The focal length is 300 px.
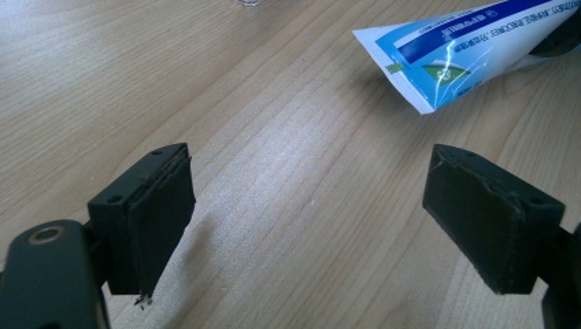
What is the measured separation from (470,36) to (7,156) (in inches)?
8.45

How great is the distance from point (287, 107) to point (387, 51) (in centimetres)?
5.7

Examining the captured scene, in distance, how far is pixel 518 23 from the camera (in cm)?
14.2

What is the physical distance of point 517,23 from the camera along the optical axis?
142mm

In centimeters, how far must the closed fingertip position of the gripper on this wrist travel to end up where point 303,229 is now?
2.9

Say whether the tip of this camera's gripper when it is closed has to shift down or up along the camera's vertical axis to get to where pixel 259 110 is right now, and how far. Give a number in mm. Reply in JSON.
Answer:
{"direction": "up", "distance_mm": 29}

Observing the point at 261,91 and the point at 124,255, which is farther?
the point at 261,91

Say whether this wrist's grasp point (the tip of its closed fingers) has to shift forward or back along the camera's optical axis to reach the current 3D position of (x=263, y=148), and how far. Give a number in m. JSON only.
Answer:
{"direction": "forward", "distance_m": 0.029}

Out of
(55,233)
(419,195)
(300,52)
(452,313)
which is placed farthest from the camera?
(300,52)

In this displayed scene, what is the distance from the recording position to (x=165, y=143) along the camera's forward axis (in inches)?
5.35

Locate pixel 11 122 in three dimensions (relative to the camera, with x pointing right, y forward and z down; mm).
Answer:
(-125, 132, -19)

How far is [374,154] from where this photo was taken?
146 mm

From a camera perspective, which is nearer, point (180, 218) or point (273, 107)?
point (180, 218)

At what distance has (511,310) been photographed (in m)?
0.119

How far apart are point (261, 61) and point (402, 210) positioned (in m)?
0.108

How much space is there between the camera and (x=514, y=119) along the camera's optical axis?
168 mm

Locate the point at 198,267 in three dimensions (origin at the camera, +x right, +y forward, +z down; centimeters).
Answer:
(-3.5, 11.3, 3.9)

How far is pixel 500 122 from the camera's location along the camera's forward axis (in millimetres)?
165

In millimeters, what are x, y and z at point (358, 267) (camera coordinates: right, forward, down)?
(27, 120, 42)

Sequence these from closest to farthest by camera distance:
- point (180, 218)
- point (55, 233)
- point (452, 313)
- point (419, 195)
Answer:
1. point (55, 233)
2. point (180, 218)
3. point (452, 313)
4. point (419, 195)

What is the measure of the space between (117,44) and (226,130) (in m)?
0.082

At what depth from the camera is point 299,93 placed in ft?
0.519

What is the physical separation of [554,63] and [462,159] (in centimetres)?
19.0

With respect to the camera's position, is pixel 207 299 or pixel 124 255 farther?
pixel 207 299

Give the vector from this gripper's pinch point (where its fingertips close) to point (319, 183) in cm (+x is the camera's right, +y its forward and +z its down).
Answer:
(0.3, 2.4, 0.6)

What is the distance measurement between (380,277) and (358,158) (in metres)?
0.055

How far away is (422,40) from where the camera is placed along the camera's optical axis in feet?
0.477
